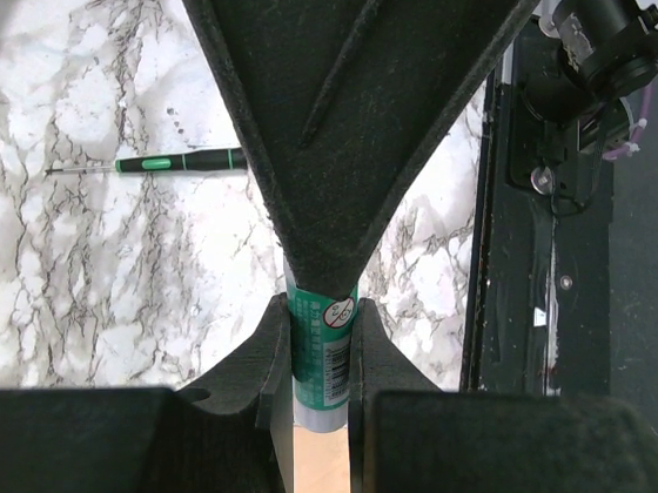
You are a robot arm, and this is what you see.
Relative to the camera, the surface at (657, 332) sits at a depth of 408 mm.
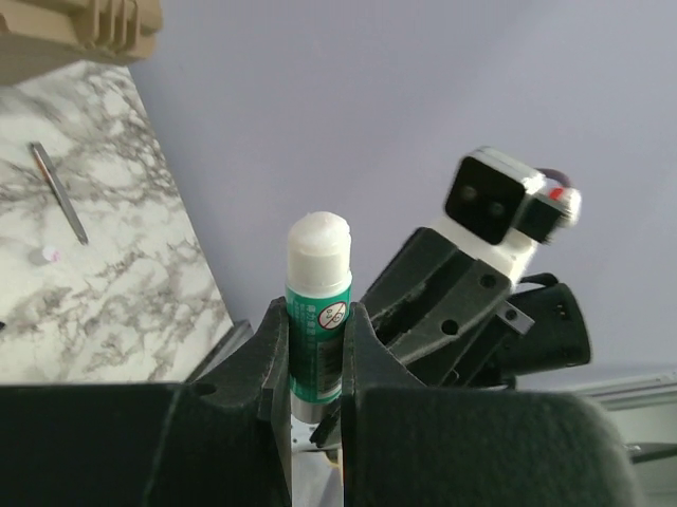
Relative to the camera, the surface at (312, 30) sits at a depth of 662 mm.
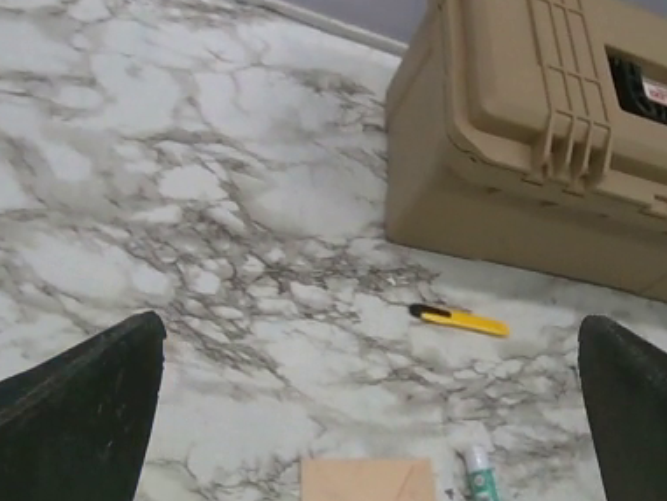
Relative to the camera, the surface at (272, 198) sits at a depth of 649 mm.
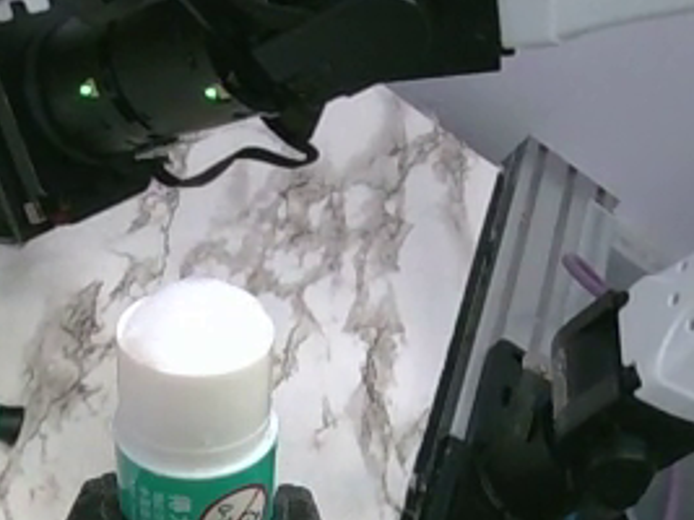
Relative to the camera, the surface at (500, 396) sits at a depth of 646 mm.
